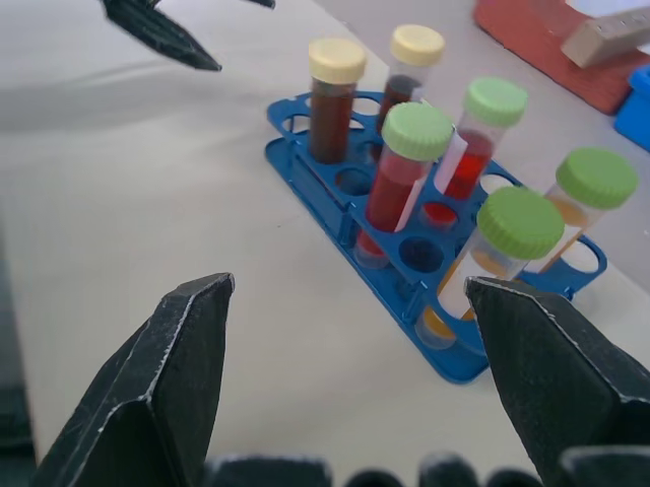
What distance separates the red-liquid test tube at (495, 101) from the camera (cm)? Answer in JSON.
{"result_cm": 22.3}

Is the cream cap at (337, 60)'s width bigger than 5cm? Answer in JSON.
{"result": false}

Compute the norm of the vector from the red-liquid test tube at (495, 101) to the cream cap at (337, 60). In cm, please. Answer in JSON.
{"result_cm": 9.2}

